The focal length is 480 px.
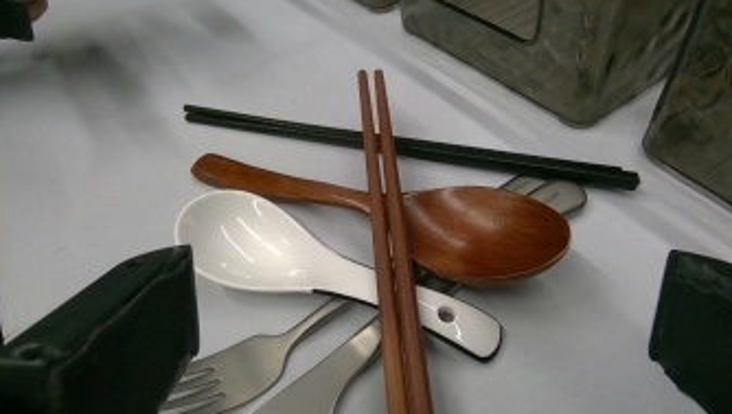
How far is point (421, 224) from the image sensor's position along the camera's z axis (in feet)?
0.595

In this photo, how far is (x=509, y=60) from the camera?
24.4cm

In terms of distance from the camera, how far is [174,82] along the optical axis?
319 millimetres

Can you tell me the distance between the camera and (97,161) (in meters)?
0.274

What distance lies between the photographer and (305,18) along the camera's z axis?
1.148 feet

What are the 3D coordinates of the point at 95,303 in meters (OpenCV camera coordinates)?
(-0.037, 0.013, 0.066)

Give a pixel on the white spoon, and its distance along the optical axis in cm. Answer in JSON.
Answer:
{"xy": [272, 253], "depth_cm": 19.2}

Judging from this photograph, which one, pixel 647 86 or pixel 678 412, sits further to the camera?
pixel 647 86

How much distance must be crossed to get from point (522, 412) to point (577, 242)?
0.242ft

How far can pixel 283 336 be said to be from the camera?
0.577ft

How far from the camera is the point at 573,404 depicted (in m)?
0.147

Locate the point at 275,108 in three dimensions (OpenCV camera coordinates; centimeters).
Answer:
(-5.3, -5.7, 28.0)

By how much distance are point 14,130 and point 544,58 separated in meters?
0.321

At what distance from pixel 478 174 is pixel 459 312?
0.078 meters

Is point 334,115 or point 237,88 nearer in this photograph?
point 334,115

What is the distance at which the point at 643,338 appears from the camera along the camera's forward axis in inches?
6.20

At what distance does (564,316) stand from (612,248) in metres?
0.037

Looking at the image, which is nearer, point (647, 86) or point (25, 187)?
point (647, 86)

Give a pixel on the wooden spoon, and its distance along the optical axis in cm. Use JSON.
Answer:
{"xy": [470, 231], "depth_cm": 17.5}
